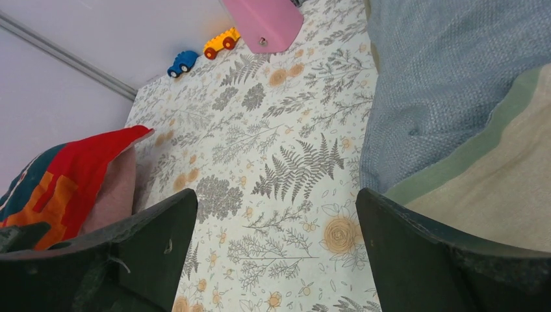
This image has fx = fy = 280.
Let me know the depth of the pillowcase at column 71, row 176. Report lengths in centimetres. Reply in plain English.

The depth of the pillowcase at column 71, row 176 is 52.6 cm.

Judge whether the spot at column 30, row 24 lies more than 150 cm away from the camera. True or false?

False.

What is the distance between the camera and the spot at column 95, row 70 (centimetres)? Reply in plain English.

The spot at column 95, row 70 has a depth from the camera of 86.2 cm.

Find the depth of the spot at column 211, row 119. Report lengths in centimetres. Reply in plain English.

The estimated depth of the spot at column 211, row 119 from the camera is 59.8 cm.

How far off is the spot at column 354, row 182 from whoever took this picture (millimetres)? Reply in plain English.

The camera sees the spot at column 354, row 182 at a depth of 353 mm.

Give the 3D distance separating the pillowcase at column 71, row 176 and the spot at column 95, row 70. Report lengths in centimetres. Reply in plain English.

In the real scene, the pillowcase at column 71, row 176 and the spot at column 95, row 70 are separated by 48.8 cm, point to point.

